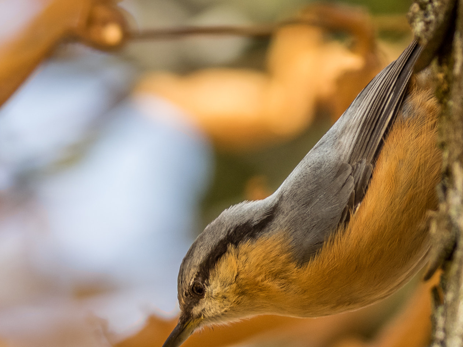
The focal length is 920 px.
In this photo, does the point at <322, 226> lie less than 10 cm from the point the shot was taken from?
No.
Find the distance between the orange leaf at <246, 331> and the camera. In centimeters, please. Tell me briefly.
Along the camera's viewing axis, the orange leaf at <246, 331> is 28.6 cm out.
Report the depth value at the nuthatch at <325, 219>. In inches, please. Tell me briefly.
Measured from the camera, the nuthatch at <325, 219> is 11.3 in away.
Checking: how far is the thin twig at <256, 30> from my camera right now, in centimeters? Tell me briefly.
The thin twig at <256, 30> has a depth from the camera of 30.1 cm.
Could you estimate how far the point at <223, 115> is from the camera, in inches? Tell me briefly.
The point at <223, 115> lies at roughly 13.5 in from the camera.
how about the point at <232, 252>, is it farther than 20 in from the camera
No.
